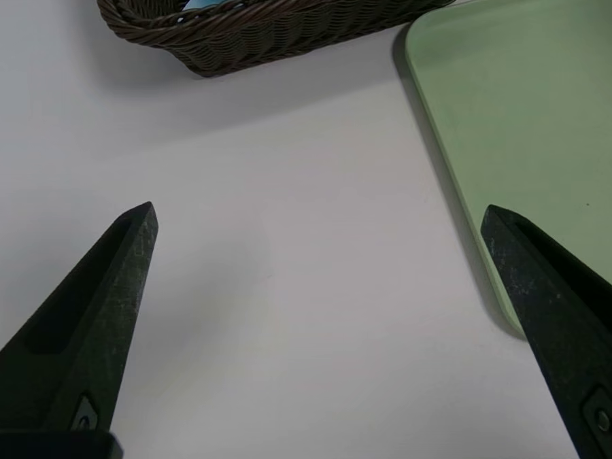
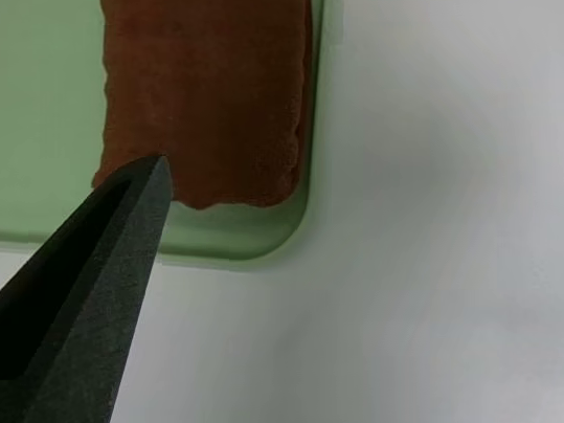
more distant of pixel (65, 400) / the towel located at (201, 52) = the towel located at (201, 52)
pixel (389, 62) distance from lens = 12.6 inches
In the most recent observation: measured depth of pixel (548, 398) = 11.2 inches
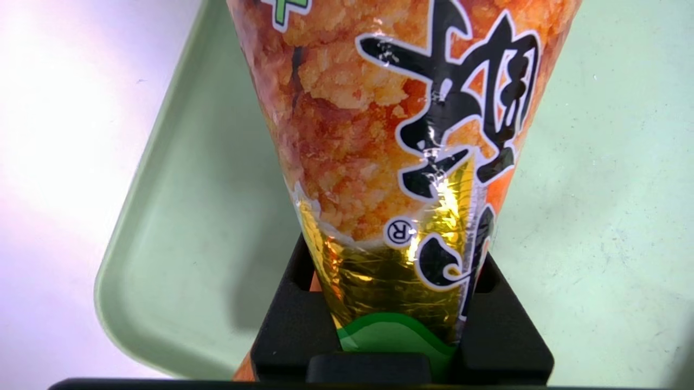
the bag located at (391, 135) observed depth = 2.3 inches
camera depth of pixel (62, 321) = 6.8 inches
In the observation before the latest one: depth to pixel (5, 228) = 14.3 inches
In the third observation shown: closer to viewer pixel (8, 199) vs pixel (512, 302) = pixel (512, 302)
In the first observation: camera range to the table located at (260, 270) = 12.4 inches
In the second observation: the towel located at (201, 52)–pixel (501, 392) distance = 7.6 inches
